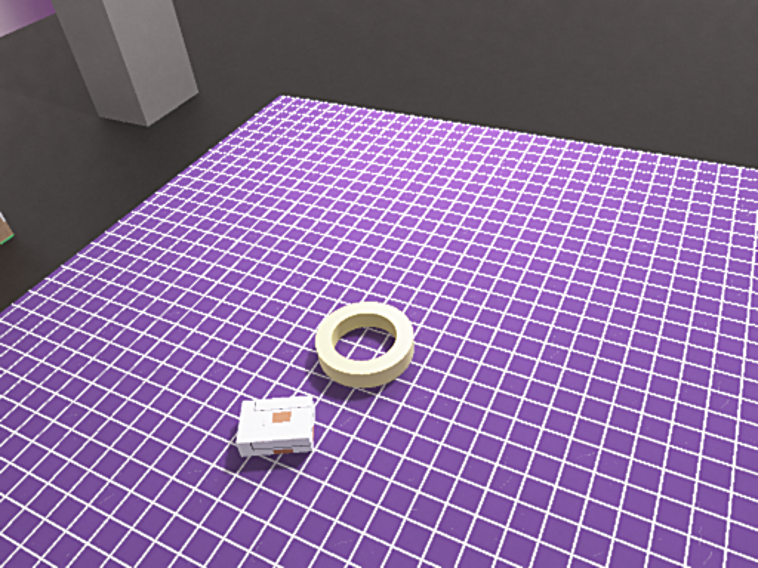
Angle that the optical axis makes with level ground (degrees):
42
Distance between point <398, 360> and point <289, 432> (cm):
14
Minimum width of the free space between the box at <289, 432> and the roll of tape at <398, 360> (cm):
4
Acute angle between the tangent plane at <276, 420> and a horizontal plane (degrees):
0
